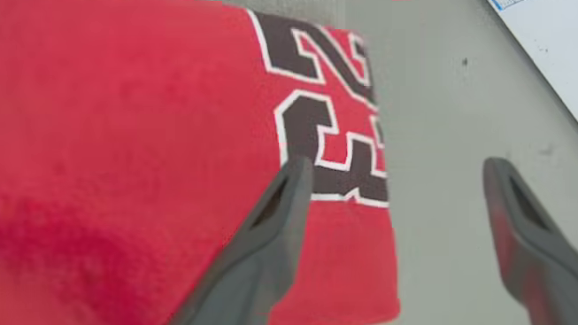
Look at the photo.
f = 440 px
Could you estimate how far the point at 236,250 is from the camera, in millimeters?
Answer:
That's 84 millimeters.
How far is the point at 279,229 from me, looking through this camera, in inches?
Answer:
About 3.4 inches.
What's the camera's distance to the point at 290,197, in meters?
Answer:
Around 0.095 meters.
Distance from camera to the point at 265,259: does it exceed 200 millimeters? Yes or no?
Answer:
No.
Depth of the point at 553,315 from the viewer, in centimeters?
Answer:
6.4 centimeters.
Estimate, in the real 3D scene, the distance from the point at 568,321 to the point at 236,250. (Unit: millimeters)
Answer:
Roughly 58 millimeters.
